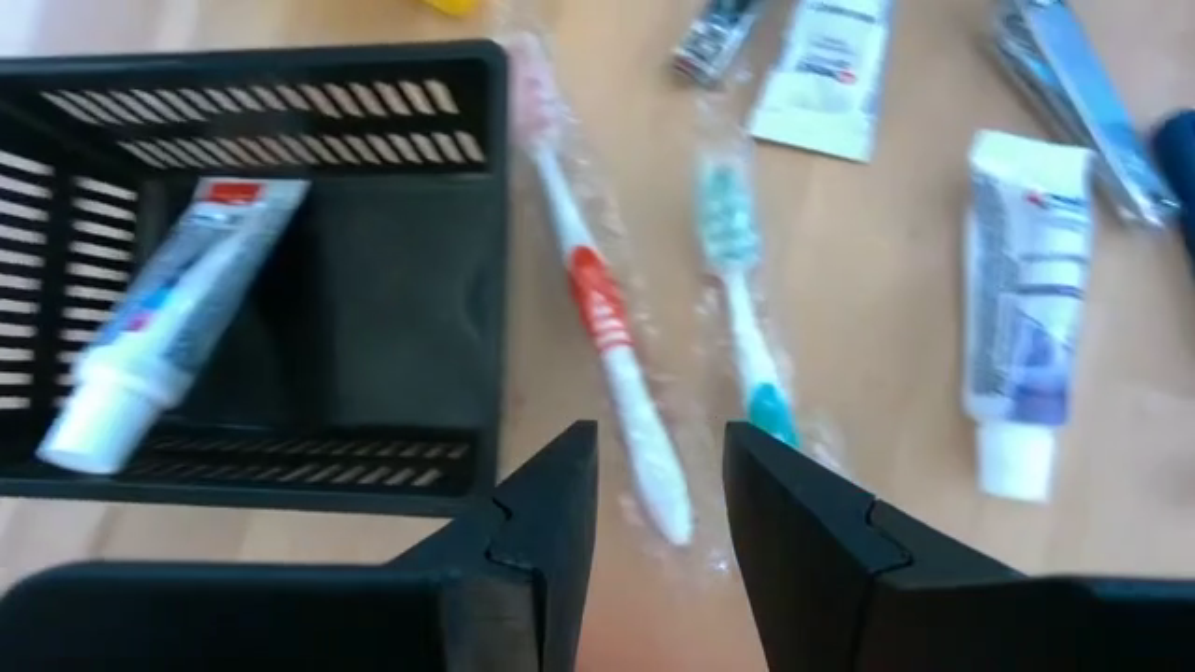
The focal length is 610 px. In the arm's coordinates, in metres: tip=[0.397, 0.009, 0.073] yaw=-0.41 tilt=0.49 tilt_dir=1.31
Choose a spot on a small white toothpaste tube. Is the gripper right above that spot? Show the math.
Small white toothpaste tube: pixel (142, 361)
Where the gripper would land: (658, 436)
Offset right in the image ≈ -0.130 m
Offset up in the image ≈ 0.020 m
Image right, in the arm's axes = (cos(yaw), sin(yaw)) = (cos(-0.41), sin(-0.41)) = (0.917, -0.399)
Image up, in the arm's axes = (-sin(yaw), cos(yaw)) = (0.399, 0.917)
Move = offset right × image right + offset up × image up = -0.130 × (0.917, -0.399) + 0.020 × (0.399, 0.917) = (-0.111, 0.070) m
Target = tip + move = (0.397, 0.009) + (-0.111, 0.070) = (0.286, 0.079) m
Distance to move = √((-0.111)² + 0.070²) = 0.131 m
Lined up (within 0.02 m)? 0.131 ≥ 0.02, so no
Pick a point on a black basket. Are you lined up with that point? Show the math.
Black basket: pixel (333, 419)
Where the gripper would land: (658, 436)
Offset right in the image ≈ -0.105 m
Offset up in the image ≈ 0.006 m
Image right, in the arm's axes = (cos(yaw), sin(yaw)) = (cos(-0.41), sin(-0.41)) = (0.917, -0.399)
Image up, in the arm's axes = (-sin(yaw), cos(yaw)) = (0.399, 0.917)
Move = offset right × image right + offset up × image up = -0.105 × (0.917, -0.399) + 0.006 × (0.399, 0.917) = (-0.094, 0.047) m
Target = tip + move = (0.397, 0.009) + (-0.094, 0.047) = (0.303, 0.056) m
Distance to move = √((-0.094)² + 0.047²) = 0.105 m
Lined up (within 0.02 m)? 0.105 ≥ 0.02, so no
